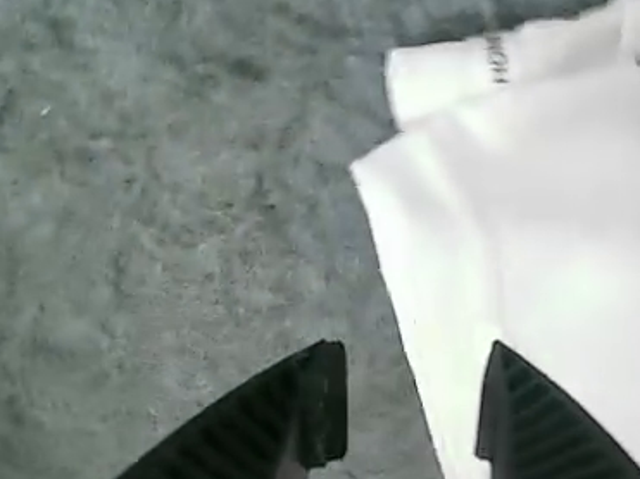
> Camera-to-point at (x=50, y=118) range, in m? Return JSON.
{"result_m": 0.203}
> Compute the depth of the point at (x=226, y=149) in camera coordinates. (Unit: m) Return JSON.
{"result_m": 0.201}
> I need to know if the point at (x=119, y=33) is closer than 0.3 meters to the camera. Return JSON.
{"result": true}
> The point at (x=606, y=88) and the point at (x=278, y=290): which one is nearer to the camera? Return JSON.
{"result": "point at (x=606, y=88)"}
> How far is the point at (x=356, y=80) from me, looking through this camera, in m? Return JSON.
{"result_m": 0.191}
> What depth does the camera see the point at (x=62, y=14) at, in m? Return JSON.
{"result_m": 0.192}
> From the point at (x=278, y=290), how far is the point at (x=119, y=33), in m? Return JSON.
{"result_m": 0.077}
